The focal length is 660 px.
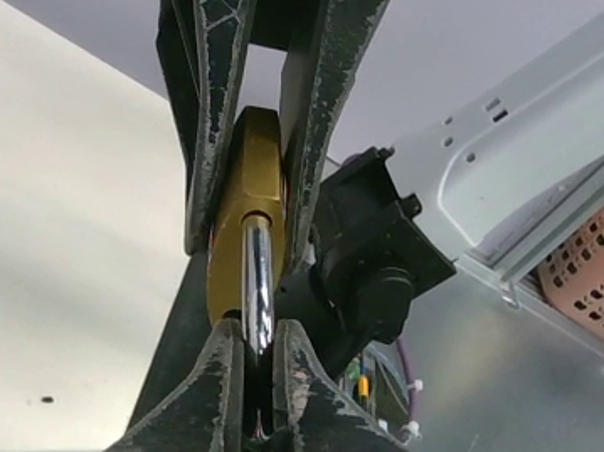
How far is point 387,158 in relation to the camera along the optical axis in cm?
38.0

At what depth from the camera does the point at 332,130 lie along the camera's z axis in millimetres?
164

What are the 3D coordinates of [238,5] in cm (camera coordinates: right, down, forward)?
(-1.5, -5.0, 15.1)

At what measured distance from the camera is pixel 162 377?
386 mm

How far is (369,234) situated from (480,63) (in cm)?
36.5

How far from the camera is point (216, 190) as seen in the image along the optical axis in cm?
16.2

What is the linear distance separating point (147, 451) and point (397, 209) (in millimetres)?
286

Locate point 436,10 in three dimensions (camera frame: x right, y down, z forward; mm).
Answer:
(126, -202, 628)

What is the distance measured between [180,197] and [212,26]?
1.250ft

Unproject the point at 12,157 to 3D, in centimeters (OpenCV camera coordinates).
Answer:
(-19.9, -4.7, 44.3)

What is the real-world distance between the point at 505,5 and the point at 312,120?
0.528 meters

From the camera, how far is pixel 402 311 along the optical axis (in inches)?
14.68

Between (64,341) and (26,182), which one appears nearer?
(64,341)

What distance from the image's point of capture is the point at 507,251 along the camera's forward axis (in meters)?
0.739

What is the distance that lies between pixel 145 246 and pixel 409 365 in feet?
0.740

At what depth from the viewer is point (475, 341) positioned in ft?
2.038

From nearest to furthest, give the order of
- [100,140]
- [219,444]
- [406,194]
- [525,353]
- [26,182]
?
[219,444] < [406,194] < [26,182] < [100,140] < [525,353]

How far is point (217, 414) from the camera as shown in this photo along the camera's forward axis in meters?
0.091

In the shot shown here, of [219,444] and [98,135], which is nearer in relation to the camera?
[219,444]

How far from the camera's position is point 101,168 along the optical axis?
19.29 inches

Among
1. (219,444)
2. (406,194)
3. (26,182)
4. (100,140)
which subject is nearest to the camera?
(219,444)

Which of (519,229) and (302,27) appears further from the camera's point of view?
(519,229)

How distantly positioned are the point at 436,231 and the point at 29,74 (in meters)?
0.358
